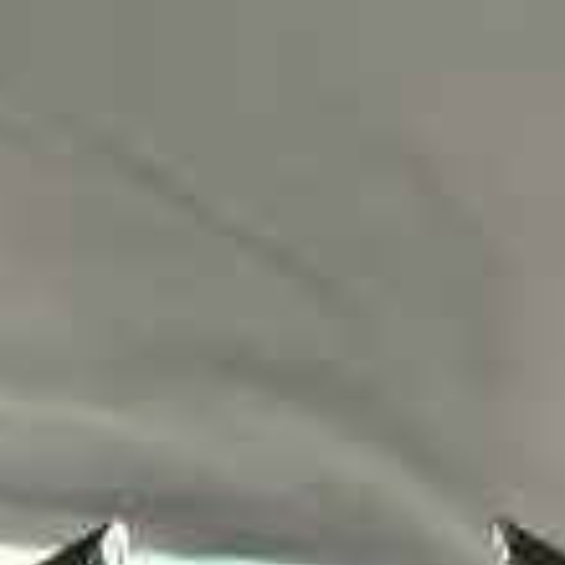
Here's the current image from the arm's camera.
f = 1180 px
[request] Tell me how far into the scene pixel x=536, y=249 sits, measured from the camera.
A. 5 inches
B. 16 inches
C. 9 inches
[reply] C. 9 inches
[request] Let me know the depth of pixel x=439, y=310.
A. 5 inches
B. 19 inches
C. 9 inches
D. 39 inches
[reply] C. 9 inches
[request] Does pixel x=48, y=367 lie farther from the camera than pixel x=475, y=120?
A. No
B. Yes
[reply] B. Yes
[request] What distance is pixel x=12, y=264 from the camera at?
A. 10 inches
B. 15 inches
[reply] A. 10 inches
